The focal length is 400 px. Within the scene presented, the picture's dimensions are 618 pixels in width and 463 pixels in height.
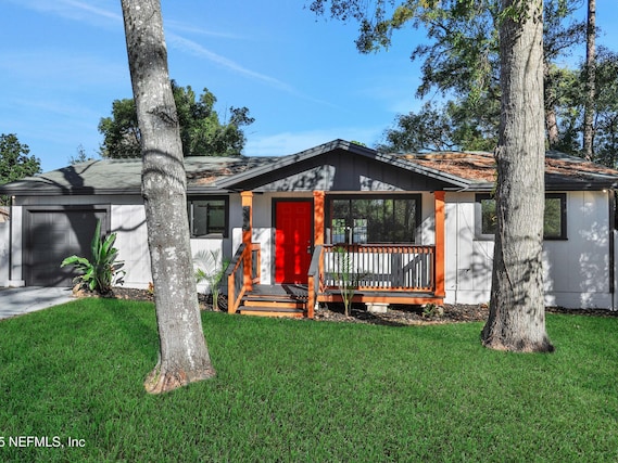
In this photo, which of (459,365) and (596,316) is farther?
(596,316)

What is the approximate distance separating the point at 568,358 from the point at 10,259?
41.7 feet

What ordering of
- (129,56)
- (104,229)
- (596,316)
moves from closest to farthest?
1. (129,56)
2. (596,316)
3. (104,229)

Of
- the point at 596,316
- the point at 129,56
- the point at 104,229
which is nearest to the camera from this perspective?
the point at 129,56

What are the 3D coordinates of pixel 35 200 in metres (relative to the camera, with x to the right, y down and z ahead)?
(-7.37, -0.85, 10.73)

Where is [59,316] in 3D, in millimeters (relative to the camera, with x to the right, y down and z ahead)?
(-4487, 1522, 7153)

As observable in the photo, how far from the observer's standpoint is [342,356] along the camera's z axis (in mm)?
5179

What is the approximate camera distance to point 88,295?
926cm

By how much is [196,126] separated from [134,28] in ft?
67.6

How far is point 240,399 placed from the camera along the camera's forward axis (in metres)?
3.75

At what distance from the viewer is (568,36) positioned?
57.4 feet

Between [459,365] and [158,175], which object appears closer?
[158,175]

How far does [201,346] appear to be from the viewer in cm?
422

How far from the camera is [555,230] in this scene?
9109 millimetres

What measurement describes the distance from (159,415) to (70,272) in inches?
350

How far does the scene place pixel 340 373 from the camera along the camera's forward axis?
4508 mm

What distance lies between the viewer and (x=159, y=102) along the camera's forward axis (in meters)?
4.10

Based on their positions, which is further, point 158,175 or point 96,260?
point 96,260

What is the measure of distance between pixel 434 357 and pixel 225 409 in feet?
9.58

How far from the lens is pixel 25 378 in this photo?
424 cm

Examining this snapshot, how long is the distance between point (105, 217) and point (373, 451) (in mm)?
9962

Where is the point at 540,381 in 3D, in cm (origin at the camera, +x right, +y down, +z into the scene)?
(257, 166, 437)

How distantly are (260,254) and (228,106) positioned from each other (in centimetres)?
2033
